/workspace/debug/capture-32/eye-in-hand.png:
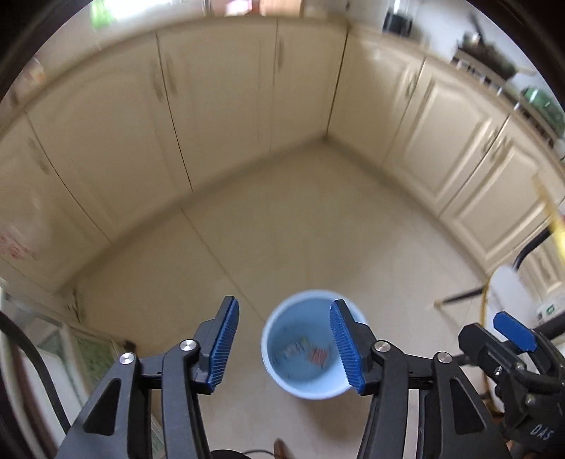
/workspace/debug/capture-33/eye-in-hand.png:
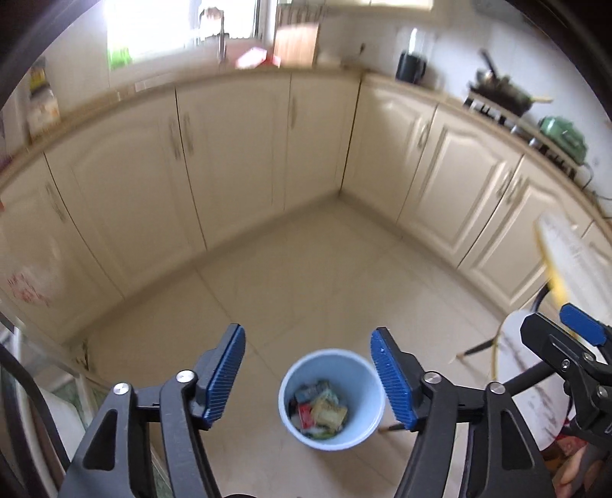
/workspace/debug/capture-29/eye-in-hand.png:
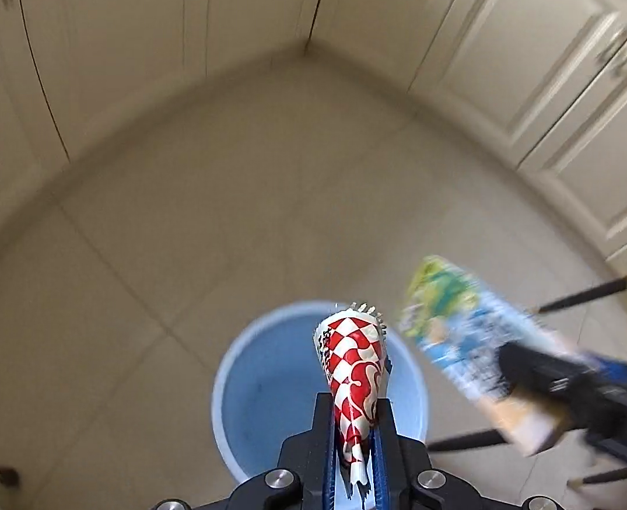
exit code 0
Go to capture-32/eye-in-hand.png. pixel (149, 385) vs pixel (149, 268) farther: pixel (149, 268)
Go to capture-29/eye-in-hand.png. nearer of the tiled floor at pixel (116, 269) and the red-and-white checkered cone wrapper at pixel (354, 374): red-and-white checkered cone wrapper
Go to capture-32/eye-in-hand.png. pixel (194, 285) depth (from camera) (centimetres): 49
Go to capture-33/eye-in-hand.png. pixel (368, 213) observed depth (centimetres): 142
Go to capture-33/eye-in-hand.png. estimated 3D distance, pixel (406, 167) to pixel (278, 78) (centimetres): 75
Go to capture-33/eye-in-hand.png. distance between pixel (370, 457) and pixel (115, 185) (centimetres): 112
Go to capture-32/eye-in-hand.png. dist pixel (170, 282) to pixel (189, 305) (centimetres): 8
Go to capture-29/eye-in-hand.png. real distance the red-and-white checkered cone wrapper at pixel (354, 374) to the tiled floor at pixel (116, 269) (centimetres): 77
